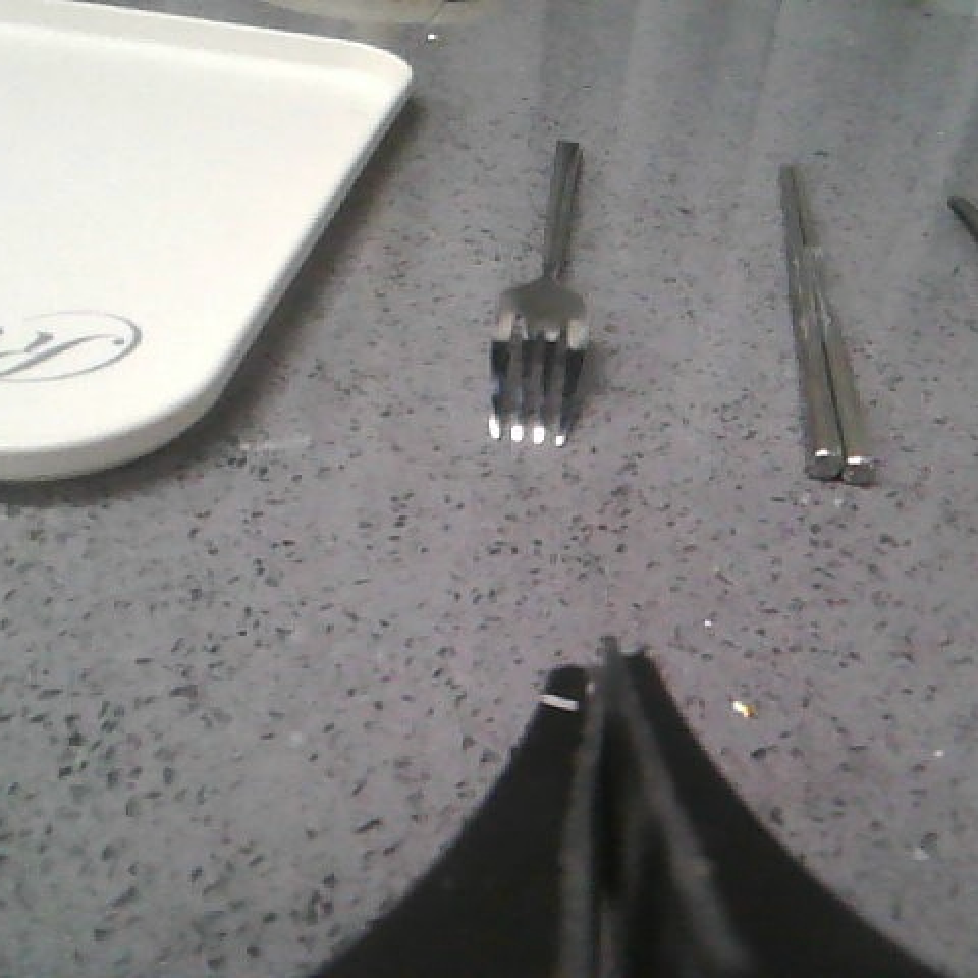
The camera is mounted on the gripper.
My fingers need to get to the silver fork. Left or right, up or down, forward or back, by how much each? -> Left by 0.6 inches; up by 0.6 inches; forward by 5.4 inches.
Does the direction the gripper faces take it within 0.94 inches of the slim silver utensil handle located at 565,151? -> No.
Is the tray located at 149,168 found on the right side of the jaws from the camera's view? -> No.
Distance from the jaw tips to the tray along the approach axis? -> About 8.8 inches.
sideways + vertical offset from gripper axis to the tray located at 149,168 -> Left by 5.5 inches; up by 1.9 inches.
